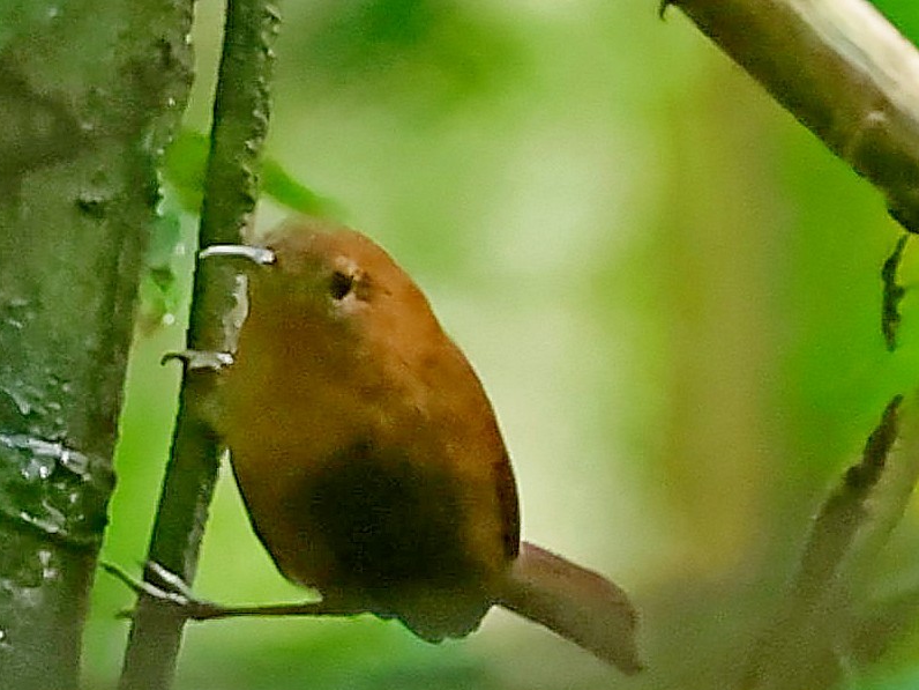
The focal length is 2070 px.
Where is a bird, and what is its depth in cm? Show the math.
Location: (381, 453)
Opposite edges: (218, 245), (624, 672)
Apparent size = √((624 - 218)² + (672 - 245)²) = 589 px
True size ≈ 11.2 cm
Depth = focal length · true size / apparent size = 2070 · 11.2 / 589 = 39.4 cm
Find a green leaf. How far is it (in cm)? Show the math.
Location: (273, 178)
Opposite edges: (164, 162), (340, 206)
Apparent size = √((340 - 164)² + (206 - 162)²) = 181 px
True size ≈ 3.6 cm
Depth = focal length · true size / apparent size = 2070 · 3.6 / 181 = 41.2 cm
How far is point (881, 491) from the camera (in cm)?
45.5
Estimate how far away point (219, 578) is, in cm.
42.6
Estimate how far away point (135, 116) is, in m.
0.39
